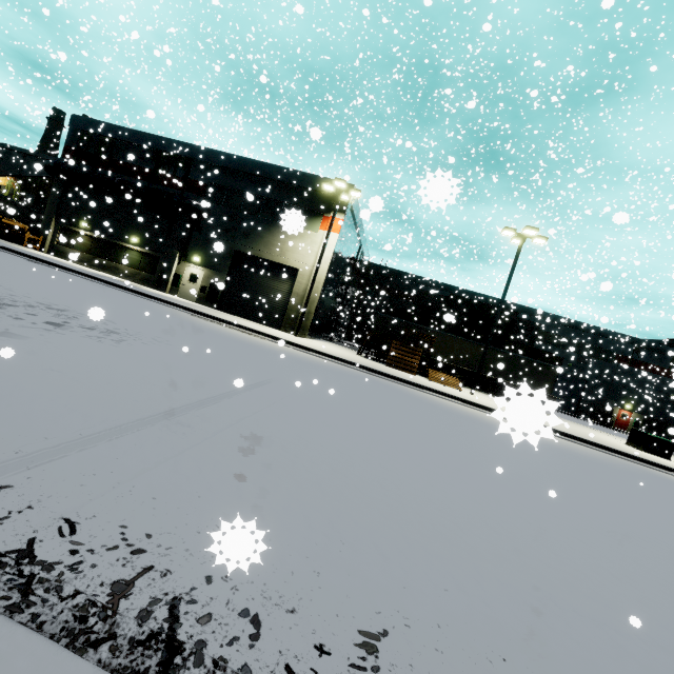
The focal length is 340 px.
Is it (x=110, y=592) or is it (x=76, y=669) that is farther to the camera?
(x=110, y=592)

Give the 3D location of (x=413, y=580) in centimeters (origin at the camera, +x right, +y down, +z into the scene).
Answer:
(58, 184, 254)

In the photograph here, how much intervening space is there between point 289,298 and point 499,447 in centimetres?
1757

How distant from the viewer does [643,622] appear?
9.61 feet

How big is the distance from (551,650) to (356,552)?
4.65ft

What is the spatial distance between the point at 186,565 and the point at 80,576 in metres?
0.53

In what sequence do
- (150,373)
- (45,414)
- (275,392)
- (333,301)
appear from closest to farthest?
(45,414), (150,373), (275,392), (333,301)

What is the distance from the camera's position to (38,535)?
6.31ft

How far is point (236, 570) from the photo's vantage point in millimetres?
2115

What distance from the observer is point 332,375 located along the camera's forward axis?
11.8 metres

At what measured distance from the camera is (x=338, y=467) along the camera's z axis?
4.17 m

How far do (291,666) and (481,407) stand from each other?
51.0ft

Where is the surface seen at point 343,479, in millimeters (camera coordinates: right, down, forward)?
(79, 1649, 3895)

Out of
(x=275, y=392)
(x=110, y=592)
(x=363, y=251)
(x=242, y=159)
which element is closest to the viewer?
(x=110, y=592)

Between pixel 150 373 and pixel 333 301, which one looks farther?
pixel 333 301

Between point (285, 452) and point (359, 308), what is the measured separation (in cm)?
4128

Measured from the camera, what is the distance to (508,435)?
10.9 metres

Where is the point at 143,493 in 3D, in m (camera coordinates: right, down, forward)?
(-1.46, 1.18, 2.55)

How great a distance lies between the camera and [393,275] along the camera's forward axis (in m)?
44.1

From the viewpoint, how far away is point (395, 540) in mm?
2979

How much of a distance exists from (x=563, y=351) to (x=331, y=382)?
41.6 metres

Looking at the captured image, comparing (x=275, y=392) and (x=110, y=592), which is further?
(x=275, y=392)

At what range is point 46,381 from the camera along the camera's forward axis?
13.1ft
